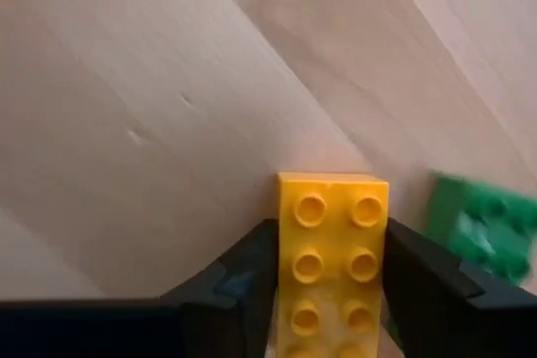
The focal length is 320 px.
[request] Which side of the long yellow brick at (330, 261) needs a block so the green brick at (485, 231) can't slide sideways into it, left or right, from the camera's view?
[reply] right
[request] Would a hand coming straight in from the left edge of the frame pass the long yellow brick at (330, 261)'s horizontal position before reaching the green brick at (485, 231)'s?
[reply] yes
